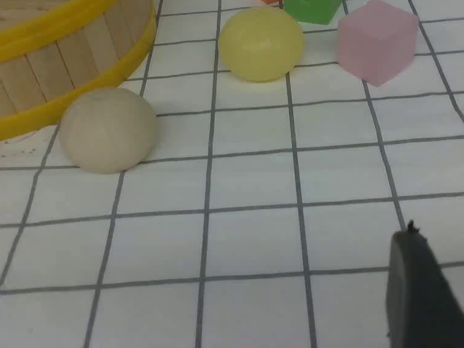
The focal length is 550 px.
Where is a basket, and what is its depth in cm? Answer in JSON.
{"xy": [2, 72], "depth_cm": 31.8}
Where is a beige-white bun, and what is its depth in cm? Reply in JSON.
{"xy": [107, 129], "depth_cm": 29.8}
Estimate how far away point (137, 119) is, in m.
0.30
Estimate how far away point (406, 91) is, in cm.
34.3
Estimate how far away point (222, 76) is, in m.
0.37
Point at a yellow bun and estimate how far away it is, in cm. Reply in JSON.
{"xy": [261, 43], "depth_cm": 35.0}
